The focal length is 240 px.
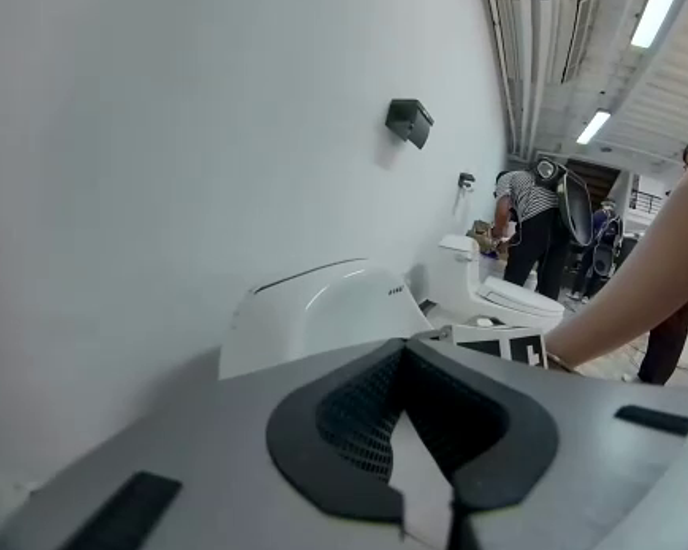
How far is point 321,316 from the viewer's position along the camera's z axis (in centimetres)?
31.8

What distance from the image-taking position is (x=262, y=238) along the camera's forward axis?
0.563 meters

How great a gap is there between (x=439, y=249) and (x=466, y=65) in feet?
3.940

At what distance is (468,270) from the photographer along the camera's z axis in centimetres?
103.1

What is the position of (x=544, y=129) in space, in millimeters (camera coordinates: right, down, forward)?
(3190, -2306, 2503)

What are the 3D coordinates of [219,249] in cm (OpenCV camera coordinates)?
(-26.1, -4.5, 49.6)

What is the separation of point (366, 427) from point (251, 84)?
0.551 metres

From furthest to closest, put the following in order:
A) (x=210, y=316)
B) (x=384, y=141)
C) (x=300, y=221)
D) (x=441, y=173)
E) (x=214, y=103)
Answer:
(x=441, y=173) → (x=384, y=141) → (x=300, y=221) → (x=210, y=316) → (x=214, y=103)

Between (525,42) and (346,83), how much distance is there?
2197 mm

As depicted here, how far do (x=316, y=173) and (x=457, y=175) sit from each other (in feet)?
4.189

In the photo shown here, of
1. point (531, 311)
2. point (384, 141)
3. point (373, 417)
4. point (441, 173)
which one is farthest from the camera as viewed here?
point (441, 173)

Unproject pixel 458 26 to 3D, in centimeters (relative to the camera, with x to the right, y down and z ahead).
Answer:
(55.1, -135.0, 75.8)

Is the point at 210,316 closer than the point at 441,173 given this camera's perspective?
Yes

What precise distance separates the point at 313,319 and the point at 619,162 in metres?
5.170

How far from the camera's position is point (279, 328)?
0.280 metres

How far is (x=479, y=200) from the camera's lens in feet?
7.346

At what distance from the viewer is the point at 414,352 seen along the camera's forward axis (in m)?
0.098

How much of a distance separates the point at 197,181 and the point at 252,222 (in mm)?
150

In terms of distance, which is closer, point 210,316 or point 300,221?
point 210,316

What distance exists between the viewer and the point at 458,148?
129.6 centimetres

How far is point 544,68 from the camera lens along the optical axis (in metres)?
1.268

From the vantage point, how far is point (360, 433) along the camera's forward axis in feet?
0.288

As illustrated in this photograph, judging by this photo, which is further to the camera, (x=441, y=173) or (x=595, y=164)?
(x=595, y=164)
